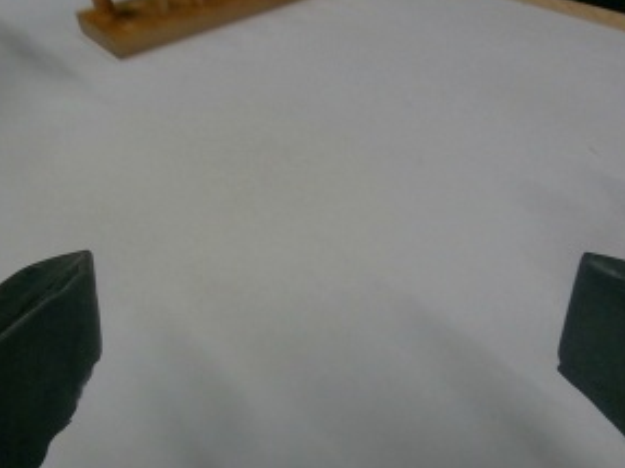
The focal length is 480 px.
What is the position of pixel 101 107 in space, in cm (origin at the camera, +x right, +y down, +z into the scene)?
(-13.0, -7.7, 28.3)

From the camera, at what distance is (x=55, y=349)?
0.223 feet

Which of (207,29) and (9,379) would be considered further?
(207,29)

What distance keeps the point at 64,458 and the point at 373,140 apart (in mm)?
206

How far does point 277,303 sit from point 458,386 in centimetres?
7.1

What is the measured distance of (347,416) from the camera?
152 millimetres

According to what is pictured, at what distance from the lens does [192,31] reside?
35.6 centimetres

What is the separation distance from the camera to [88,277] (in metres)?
0.078

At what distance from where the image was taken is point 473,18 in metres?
0.389

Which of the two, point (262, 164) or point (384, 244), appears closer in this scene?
point (384, 244)

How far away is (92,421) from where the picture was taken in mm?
145

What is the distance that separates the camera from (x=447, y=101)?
297 millimetres

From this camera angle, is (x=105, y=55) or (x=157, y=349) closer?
(x=157, y=349)

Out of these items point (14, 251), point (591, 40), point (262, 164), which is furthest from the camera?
point (591, 40)

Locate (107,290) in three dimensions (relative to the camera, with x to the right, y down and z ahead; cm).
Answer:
(-8.2, 2.3, 18.3)

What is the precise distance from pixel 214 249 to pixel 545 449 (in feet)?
0.456

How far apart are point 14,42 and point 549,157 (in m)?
0.379

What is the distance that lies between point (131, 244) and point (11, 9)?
13.03 inches

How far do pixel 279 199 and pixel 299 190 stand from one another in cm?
1.1

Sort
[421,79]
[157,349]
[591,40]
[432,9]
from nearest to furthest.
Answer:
[157,349] < [421,79] < [591,40] < [432,9]

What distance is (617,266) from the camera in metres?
0.080

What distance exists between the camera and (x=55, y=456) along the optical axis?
0.450 ft

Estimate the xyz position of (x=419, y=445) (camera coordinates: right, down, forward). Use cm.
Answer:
(3.3, 6.5, 14.7)
